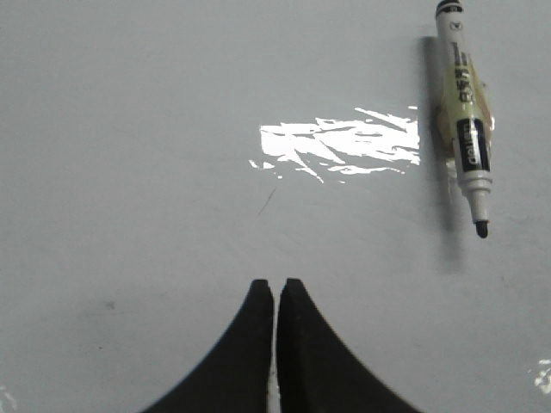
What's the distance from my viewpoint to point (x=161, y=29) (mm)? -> 249 millimeters
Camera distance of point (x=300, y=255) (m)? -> 0.207 meters
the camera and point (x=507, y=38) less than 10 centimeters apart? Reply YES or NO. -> NO
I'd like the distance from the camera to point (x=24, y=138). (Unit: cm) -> 21.6 centimeters
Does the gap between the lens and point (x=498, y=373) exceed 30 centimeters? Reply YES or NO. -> NO
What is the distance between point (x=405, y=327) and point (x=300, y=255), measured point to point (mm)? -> 59 millimeters
